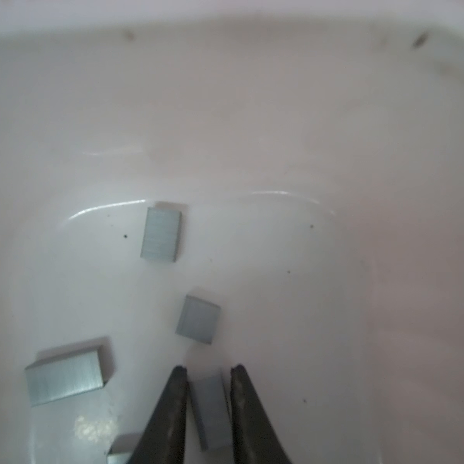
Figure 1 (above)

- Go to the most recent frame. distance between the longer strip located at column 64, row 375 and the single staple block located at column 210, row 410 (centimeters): 5
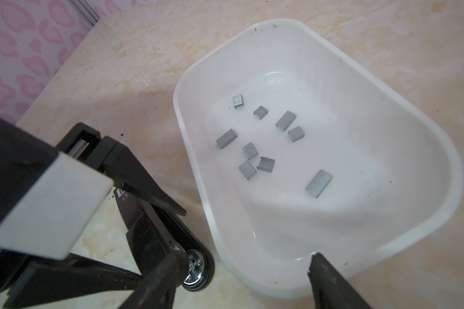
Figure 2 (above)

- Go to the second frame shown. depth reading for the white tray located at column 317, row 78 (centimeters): 21
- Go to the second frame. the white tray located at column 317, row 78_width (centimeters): 16
